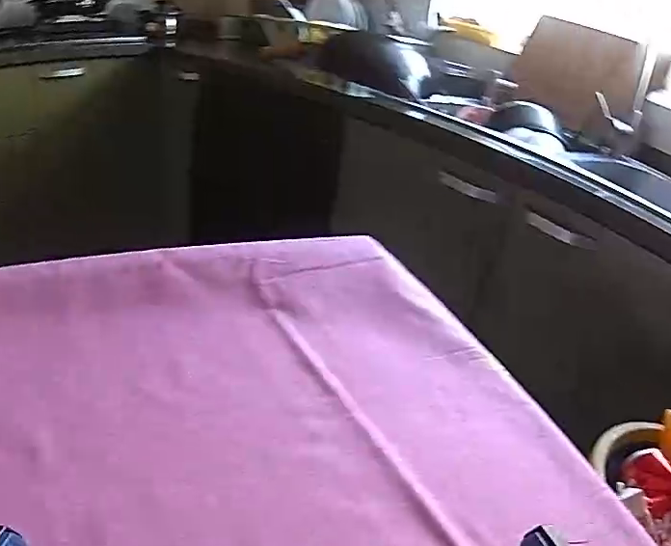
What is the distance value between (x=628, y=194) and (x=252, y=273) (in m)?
0.627

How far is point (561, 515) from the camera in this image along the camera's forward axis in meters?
0.340

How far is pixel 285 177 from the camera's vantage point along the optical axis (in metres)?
1.358

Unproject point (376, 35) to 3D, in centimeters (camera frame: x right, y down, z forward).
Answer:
(10.3, -55.0, 129.3)

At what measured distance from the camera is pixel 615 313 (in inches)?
31.59

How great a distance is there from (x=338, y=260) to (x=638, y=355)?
502 millimetres

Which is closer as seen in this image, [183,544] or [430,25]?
[183,544]

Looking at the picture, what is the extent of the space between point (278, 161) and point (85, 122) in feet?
2.343

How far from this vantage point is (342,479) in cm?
33.8

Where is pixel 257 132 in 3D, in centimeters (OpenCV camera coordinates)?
(-18.1, -34.3, 140.4)

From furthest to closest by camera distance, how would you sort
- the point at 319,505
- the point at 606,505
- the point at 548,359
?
the point at 548,359 > the point at 606,505 > the point at 319,505

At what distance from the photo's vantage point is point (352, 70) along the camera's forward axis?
4.085 ft

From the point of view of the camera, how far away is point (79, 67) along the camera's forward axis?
5.186 feet

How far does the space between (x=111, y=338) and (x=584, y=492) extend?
14.21 inches

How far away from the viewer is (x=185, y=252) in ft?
1.697

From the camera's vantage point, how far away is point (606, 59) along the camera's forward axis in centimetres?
121.6

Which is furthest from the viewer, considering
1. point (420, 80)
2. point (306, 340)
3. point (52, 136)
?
point (52, 136)

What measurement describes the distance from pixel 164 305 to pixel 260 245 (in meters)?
0.123

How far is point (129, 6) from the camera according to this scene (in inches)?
74.11

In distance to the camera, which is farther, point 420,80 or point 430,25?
point 430,25

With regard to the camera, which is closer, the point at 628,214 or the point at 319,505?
the point at 319,505

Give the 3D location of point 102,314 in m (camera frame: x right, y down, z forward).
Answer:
(-0.182, 0.030, 0.439)

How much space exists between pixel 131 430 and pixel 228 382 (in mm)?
81
